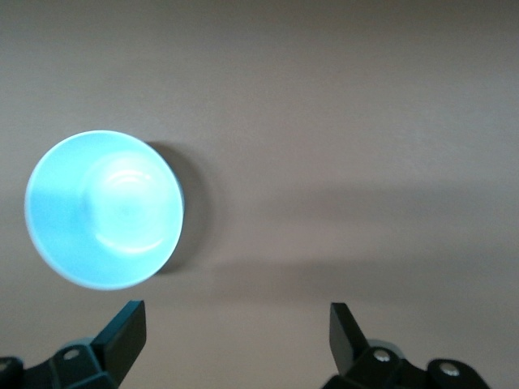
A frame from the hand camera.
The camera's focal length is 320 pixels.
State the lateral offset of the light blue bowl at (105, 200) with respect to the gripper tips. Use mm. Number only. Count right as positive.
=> -125
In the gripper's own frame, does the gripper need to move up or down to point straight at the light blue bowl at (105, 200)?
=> up
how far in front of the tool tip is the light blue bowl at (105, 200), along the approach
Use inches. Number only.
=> 5
